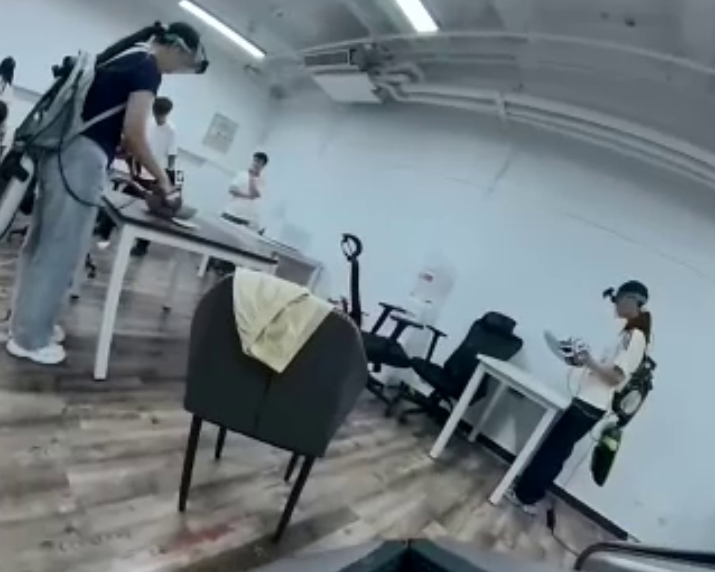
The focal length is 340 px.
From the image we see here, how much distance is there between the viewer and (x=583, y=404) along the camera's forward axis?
158.4cm

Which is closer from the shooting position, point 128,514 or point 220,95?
point 128,514

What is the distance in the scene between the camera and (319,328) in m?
0.676

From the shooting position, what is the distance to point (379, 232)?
370.0 centimetres

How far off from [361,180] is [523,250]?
2114 millimetres

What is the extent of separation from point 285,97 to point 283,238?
3.346m

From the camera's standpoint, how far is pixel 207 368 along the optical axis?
727 mm

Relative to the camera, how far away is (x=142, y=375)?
1.517m

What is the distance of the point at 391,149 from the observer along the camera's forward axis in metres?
3.982

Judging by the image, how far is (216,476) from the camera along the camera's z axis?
107.0cm

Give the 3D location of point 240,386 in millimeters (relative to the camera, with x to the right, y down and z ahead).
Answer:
(-268, 218, 730)

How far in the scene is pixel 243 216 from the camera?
4258 millimetres

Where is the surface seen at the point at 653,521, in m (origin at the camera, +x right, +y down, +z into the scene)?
(2.151, 1.592, 1.484)

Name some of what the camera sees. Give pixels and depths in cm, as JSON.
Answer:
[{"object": "garment", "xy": [281, 319], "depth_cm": 64.7}]

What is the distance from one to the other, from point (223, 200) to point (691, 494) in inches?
268.02

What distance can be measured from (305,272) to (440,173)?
1.864 metres

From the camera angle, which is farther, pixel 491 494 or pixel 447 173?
pixel 447 173

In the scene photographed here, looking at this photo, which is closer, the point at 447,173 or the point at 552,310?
the point at 552,310
